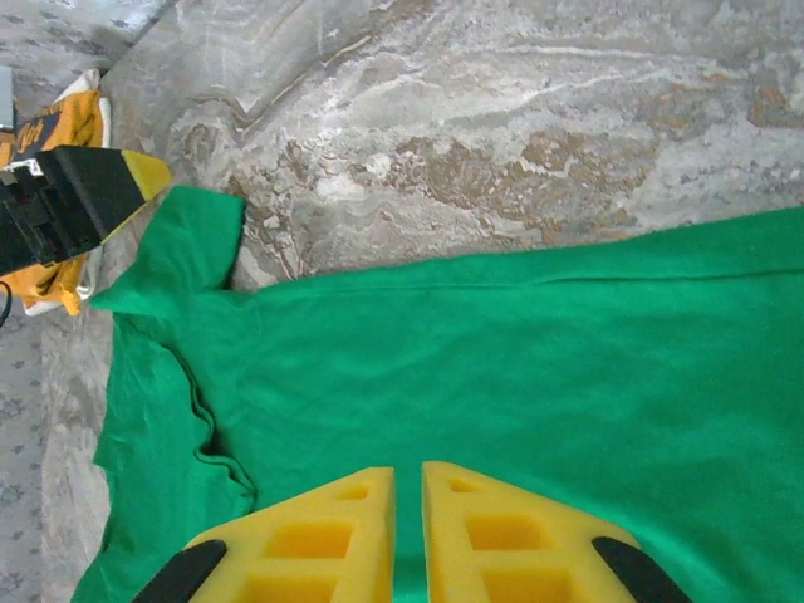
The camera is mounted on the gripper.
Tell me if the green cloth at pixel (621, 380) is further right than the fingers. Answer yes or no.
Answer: yes
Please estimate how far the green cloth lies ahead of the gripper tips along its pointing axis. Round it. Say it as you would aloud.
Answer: seven centimetres
